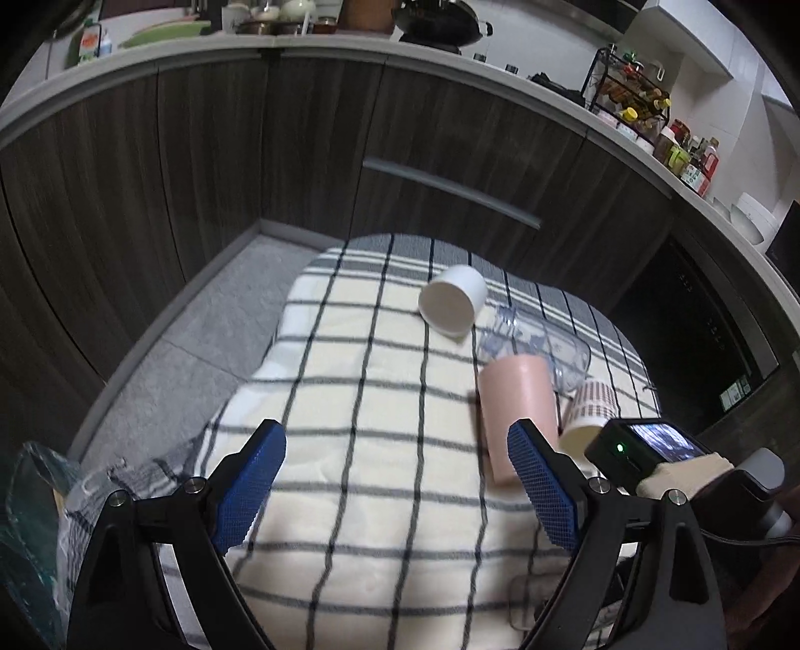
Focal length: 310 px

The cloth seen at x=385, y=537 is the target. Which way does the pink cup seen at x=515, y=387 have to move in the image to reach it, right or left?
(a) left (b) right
(a)
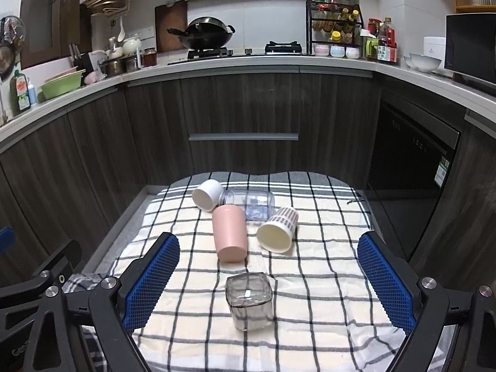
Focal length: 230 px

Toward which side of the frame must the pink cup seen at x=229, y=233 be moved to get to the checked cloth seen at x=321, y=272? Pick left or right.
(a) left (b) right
(b)
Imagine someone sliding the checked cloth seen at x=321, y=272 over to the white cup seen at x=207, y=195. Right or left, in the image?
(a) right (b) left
(b)
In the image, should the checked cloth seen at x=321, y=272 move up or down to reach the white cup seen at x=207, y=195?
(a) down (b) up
(b)
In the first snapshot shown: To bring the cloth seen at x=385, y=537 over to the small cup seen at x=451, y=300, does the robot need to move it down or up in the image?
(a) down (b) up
(b)
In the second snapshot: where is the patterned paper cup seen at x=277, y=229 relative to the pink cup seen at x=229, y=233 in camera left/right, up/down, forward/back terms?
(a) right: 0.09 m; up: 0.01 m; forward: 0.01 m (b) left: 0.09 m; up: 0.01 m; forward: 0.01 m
(a)
